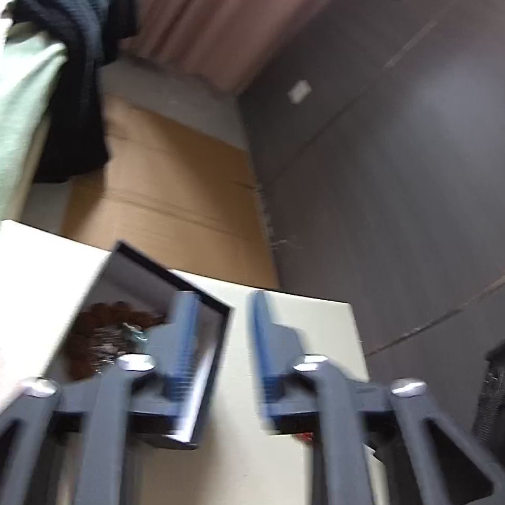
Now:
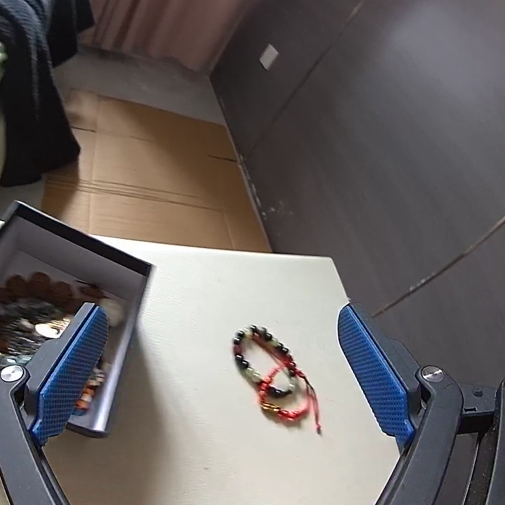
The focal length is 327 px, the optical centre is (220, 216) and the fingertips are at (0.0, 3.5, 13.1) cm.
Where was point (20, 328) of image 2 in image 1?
[103, 350]
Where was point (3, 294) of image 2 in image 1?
[91, 319]
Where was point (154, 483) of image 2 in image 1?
[205, 487]
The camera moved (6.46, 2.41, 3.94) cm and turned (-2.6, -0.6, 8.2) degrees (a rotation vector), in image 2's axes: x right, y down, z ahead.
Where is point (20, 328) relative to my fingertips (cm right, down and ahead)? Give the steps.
Same point in image 1: (103, 350)
Lens distortion: too large to triangulate
Estimated depth ≈ 17.5 cm
Right of the camera ≈ -13.1 cm
Down from the camera ≈ 7.3 cm
Offset = (right, down, depth) − fingertips = (-13.1, 7.3, 17.5) − (0.0, 3.5, 13.1) = (-13.1, 3.8, 4.4) cm
Between the fingers? no
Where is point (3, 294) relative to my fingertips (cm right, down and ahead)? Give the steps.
Same point in image 1: (91, 319)
Lens distortion: too large to triangulate
Estimated depth ≈ 17.8 cm
Right of the camera ≈ -14.4 cm
Down from the camera ≈ 5.2 cm
Offset = (right, down, depth) − fingertips = (-14.4, 5.2, 17.8) − (0.0, 3.5, 13.1) = (-14.4, 1.7, 4.7) cm
Between the fingers? no
